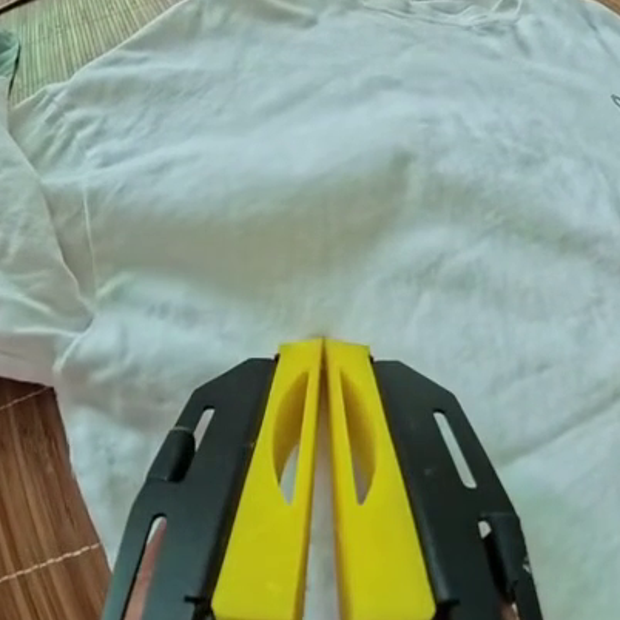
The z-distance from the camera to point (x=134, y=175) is 0.232 m.
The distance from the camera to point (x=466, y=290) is 0.211 m.
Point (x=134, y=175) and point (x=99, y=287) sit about 0.077 m from each other.
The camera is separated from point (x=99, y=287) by 0.191 m.
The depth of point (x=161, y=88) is 0.274 m.
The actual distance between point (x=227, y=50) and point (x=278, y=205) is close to 0.163 m.
